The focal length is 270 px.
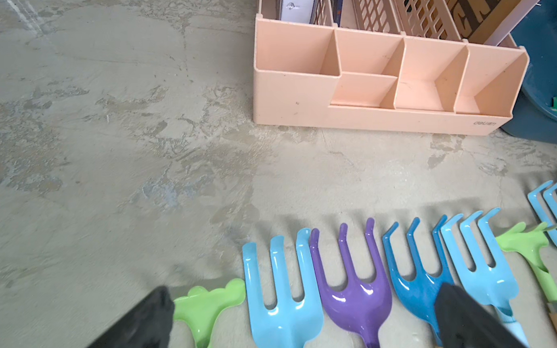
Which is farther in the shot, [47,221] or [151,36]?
[151,36]

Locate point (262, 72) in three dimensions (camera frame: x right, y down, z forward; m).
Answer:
(-0.014, -0.088, 0.243)

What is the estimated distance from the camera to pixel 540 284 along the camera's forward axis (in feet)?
0.909

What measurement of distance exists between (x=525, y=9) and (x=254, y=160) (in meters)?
0.323

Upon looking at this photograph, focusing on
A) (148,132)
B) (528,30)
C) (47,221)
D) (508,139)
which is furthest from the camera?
(528,30)

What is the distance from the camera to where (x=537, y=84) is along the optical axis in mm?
389

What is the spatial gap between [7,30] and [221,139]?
296 millimetres

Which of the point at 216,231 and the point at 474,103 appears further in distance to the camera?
the point at 474,103

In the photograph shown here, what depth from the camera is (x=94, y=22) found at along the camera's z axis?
37.1 centimetres

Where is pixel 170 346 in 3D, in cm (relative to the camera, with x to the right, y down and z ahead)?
(-8.5, 13.0, 24.7)

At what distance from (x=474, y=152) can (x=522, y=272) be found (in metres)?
0.140

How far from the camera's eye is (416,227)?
0.294m

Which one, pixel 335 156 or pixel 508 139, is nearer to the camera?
pixel 335 156

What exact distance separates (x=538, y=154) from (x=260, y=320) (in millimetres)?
417

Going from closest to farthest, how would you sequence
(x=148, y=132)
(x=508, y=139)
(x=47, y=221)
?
1. (x=47, y=221)
2. (x=148, y=132)
3. (x=508, y=139)

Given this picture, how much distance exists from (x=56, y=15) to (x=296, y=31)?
1.072 feet

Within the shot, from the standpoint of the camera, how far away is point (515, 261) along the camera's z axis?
0.288 meters

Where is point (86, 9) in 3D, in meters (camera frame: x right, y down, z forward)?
(-0.254, -0.210, 0.378)

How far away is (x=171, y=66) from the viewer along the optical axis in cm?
35.2

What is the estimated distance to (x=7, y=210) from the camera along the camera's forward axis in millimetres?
279

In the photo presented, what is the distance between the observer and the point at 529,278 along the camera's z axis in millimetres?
283

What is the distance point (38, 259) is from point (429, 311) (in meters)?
0.354

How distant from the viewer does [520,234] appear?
0.954ft
